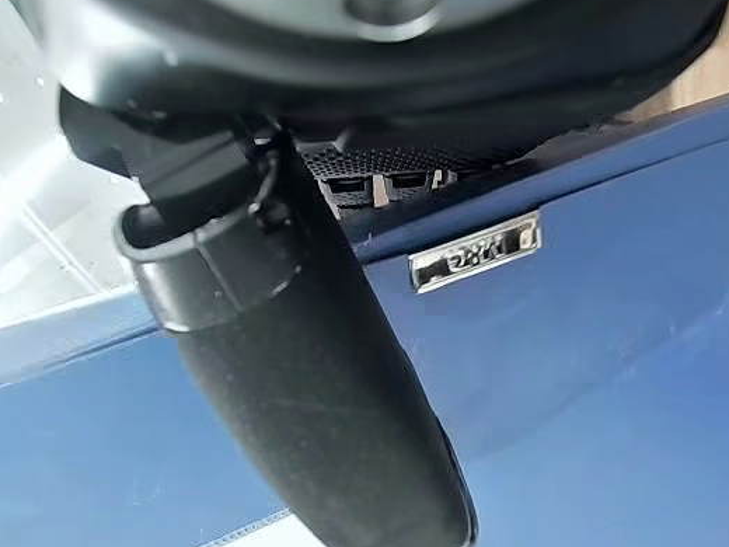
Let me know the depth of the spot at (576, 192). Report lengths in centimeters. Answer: About 11cm.
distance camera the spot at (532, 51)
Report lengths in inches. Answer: About 2in.
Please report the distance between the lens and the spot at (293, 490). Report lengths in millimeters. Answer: About 72mm.
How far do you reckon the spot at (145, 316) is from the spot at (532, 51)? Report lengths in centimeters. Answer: About 10cm.
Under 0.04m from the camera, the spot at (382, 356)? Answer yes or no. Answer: No.
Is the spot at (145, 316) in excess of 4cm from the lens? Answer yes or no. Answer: Yes.
